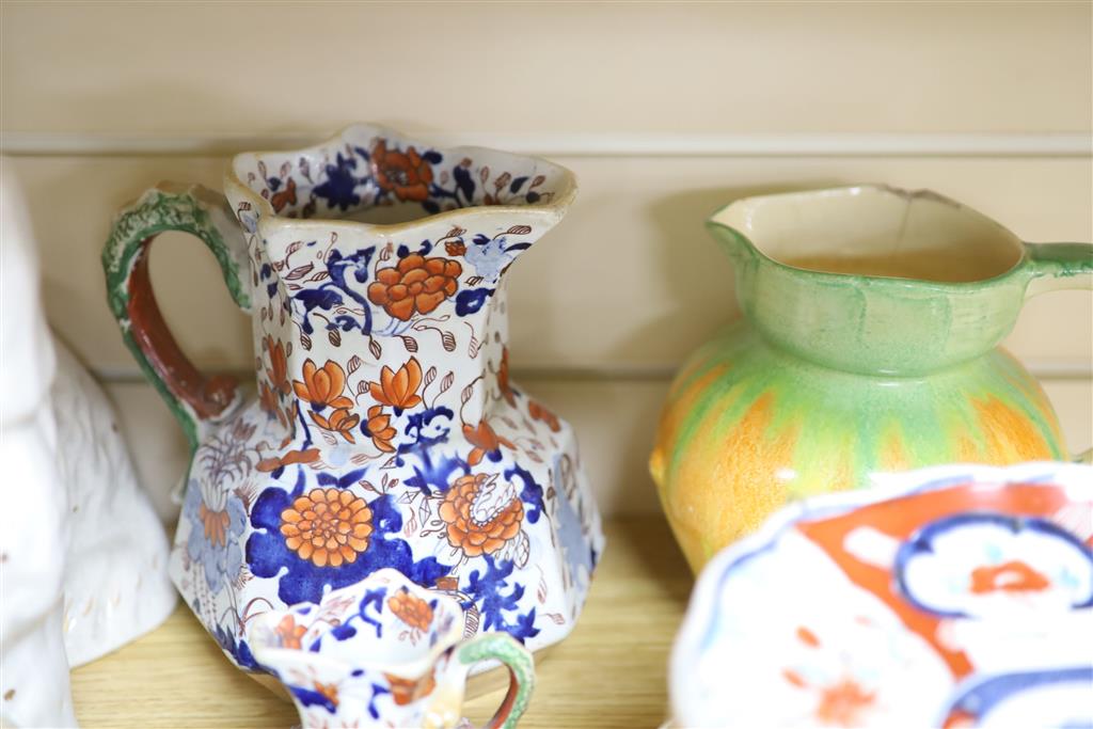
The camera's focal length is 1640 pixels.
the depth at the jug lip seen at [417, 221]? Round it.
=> about 51 cm
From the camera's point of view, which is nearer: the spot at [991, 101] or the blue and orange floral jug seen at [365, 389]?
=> the blue and orange floral jug seen at [365, 389]
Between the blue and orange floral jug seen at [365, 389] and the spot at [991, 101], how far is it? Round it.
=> about 27 cm
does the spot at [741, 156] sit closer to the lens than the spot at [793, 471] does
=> no
